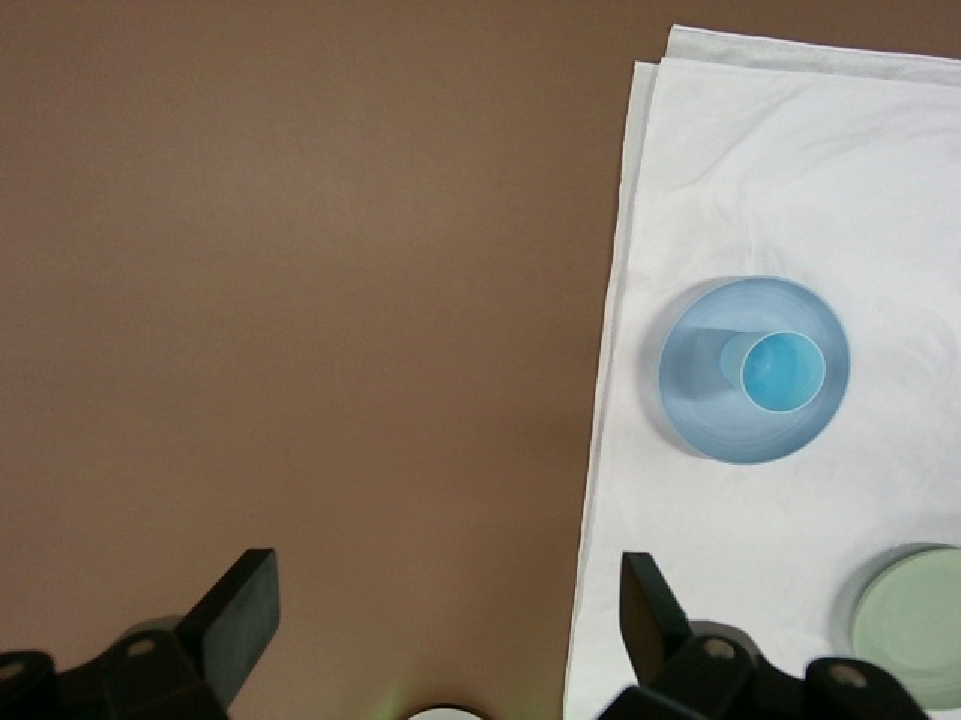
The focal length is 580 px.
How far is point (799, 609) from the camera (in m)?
0.660
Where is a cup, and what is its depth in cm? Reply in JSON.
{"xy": [778, 366], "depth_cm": 57.7}
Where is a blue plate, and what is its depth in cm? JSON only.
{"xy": [712, 416], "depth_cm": 61.8}
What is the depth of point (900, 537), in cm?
64.5
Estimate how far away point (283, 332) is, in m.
0.620
